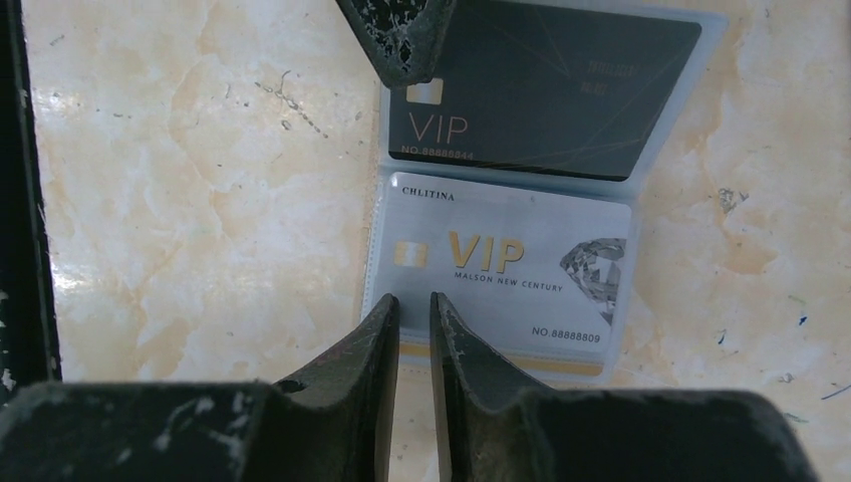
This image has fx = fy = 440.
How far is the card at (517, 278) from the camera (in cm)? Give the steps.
Actual span ≈ 8.9 cm
Opposite edges: (370, 257), (619, 293)
Apparent span = √((619 - 370)² + (293 - 257)²) = 252 px
Distance from the camera = focal length × actual span / apparent span = 440 × 8.9 / 252 = 15.5 cm
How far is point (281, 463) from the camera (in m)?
0.037
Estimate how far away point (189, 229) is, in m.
0.167
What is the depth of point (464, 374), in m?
0.081
